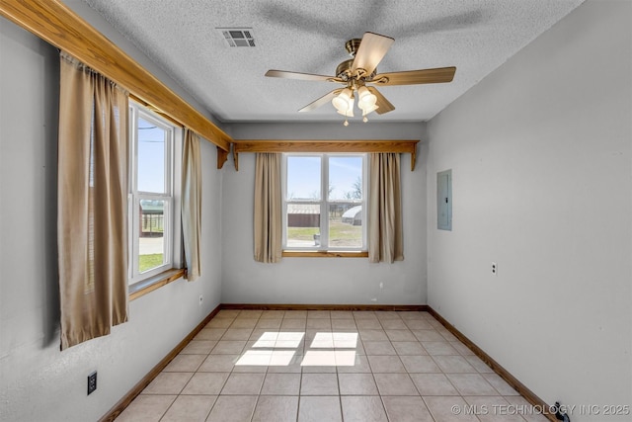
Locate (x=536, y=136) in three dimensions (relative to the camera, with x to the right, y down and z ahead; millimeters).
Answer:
(1598, -536, 2111)

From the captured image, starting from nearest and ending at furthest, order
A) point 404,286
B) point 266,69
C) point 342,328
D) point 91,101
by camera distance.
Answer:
point 91,101 → point 266,69 → point 342,328 → point 404,286

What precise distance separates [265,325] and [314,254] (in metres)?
1.14

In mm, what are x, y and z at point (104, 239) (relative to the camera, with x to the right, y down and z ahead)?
(-1270, 172, 1748)

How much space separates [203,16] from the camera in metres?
1.84

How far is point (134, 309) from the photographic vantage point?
7.34ft

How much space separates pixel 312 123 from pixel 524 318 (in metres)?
3.25

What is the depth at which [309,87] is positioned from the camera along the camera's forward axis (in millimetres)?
2891

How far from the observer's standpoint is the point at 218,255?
13.4ft

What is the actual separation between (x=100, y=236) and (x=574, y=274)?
289 centimetres

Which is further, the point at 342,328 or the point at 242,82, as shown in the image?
the point at 342,328

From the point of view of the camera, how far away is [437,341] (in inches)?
125

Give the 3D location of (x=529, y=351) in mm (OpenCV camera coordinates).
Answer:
(1586, 1041, 2164)

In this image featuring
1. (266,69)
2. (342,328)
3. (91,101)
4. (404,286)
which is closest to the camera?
(91,101)

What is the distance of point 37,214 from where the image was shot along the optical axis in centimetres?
144

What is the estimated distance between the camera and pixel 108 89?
1.80m

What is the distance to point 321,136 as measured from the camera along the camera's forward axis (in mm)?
4137

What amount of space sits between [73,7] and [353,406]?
10.1 feet

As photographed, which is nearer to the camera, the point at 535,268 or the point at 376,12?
the point at 376,12

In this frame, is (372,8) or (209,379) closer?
(372,8)

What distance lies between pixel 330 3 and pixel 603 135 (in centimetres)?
171

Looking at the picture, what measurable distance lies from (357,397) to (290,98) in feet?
9.44

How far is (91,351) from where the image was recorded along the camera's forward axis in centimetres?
181
